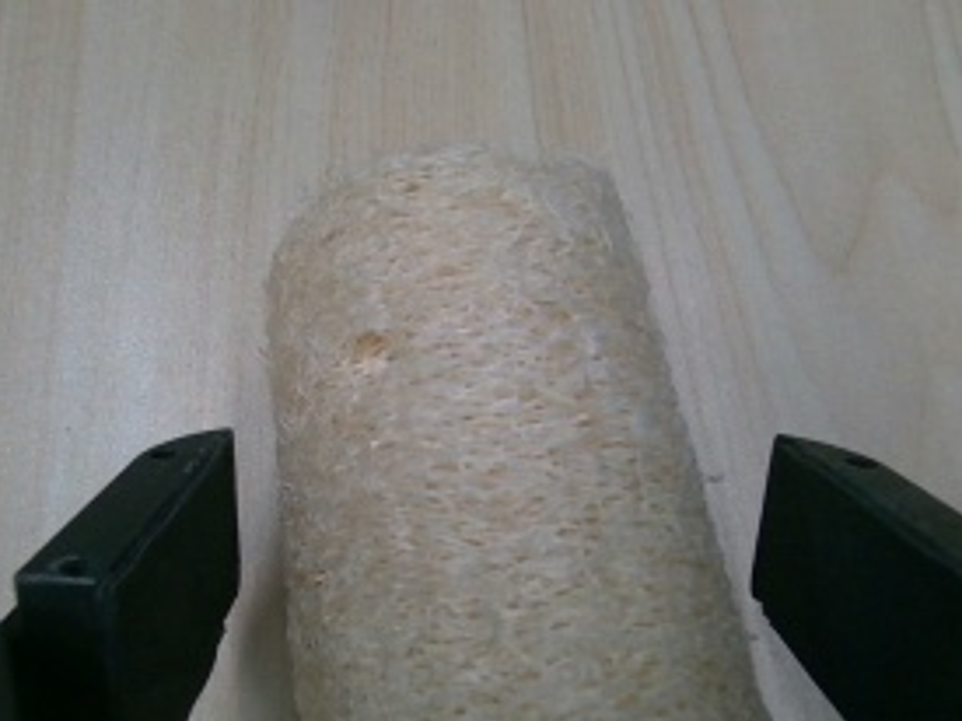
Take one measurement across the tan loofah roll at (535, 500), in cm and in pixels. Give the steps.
Real size: about 4.3 cm
Edges: (285, 522), (700, 487)
Size in the image = sqrt((700 - 285)^2 + (522 - 487)^2) = 416 px
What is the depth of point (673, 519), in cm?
7.0
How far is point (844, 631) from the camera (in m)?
0.076
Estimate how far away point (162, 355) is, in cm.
12.2
